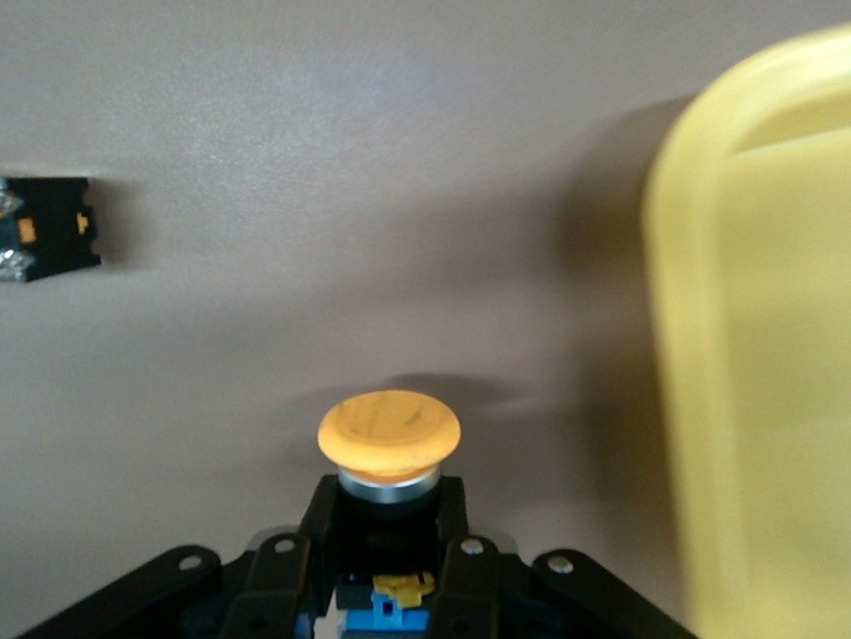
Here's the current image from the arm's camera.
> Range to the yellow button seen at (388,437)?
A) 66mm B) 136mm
B)
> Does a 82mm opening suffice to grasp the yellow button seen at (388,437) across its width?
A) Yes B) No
A)
